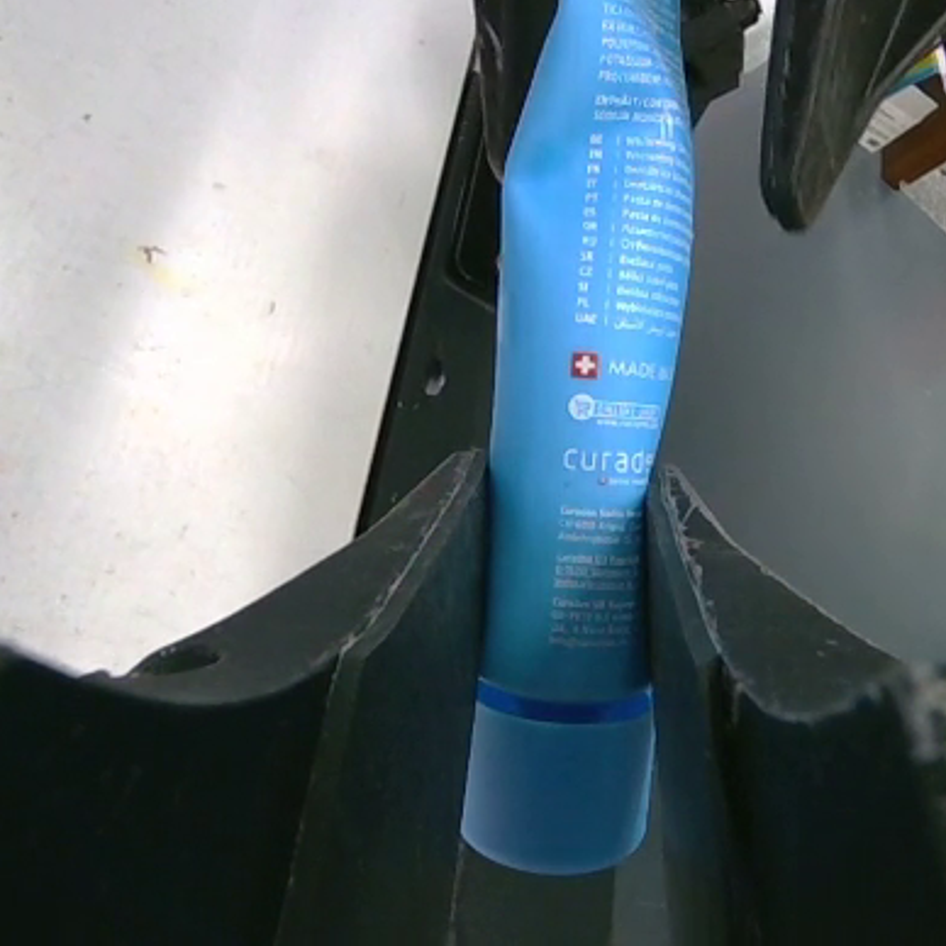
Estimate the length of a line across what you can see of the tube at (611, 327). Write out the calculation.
Actual size ≈ 2.6 cm
Endpoints: (497, 320), (678, 332)
Size in the image = sqrt((678 - 497)^2 + (332 - 320)^2) = 181 px
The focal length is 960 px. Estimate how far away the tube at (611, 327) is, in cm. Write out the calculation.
Depth = focal length * actual size / size in the image = 960 * 2.6 / 181 = 13.8 cm
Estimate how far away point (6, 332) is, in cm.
31.9
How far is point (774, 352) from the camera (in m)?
0.601
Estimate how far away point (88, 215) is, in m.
0.354
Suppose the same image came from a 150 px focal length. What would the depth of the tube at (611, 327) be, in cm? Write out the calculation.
Depth = focal length * actual size / size in the image = 150 * 2.6 / 181 = 2.2 cm
